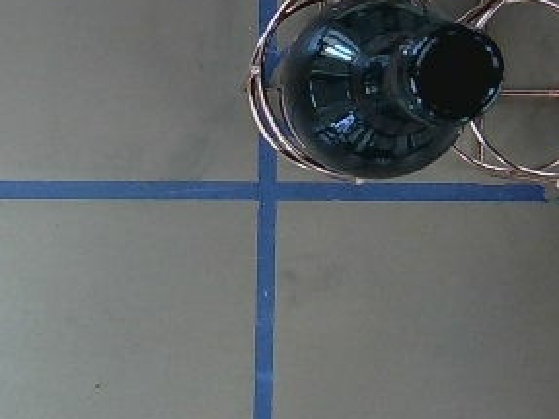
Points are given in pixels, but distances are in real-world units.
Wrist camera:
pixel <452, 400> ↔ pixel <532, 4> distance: 0.22 m
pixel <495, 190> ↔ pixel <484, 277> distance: 0.05 m
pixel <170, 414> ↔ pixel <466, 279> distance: 0.18 m
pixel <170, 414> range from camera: 0.50 m
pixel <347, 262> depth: 0.50 m
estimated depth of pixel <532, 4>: 0.50 m
